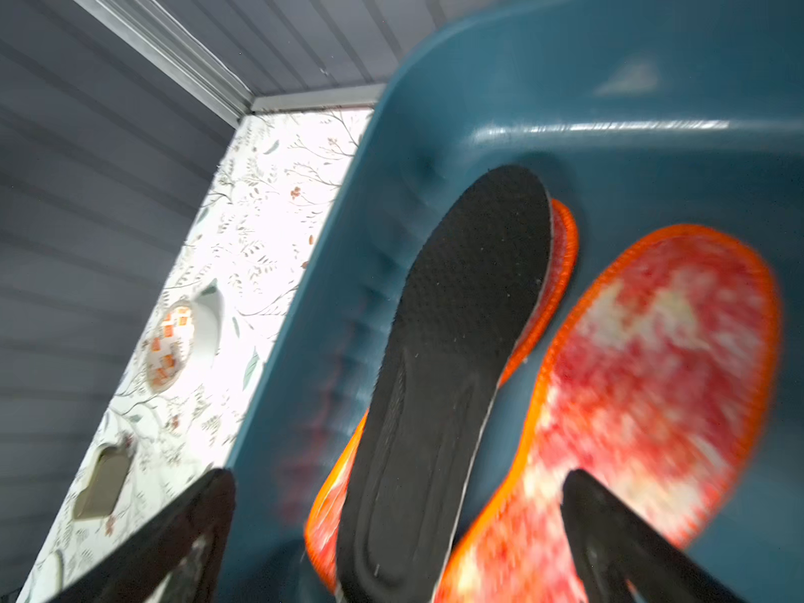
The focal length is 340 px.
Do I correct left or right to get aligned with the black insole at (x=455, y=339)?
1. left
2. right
2. right
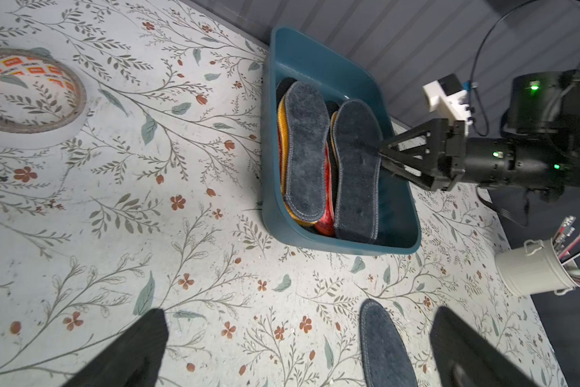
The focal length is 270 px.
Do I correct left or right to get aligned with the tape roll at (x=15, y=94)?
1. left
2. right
1. left
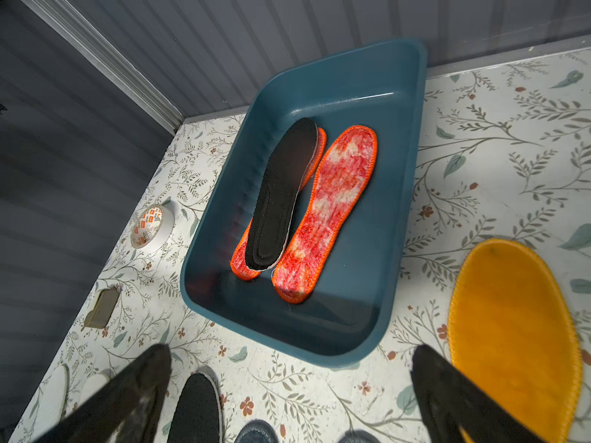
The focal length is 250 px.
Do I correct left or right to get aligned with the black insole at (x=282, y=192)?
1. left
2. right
1. left
